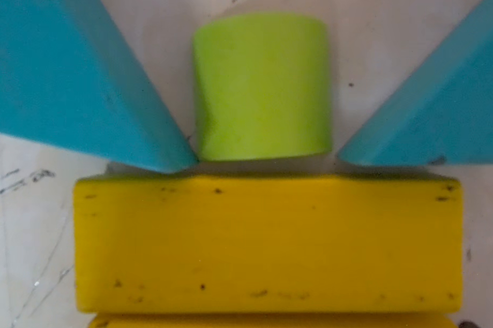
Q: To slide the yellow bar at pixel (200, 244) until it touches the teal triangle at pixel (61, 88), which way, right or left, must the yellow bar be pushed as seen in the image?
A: Left
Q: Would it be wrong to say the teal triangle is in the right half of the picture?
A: Yes
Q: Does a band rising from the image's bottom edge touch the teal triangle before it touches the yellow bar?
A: No
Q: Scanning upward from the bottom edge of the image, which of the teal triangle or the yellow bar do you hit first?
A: The yellow bar
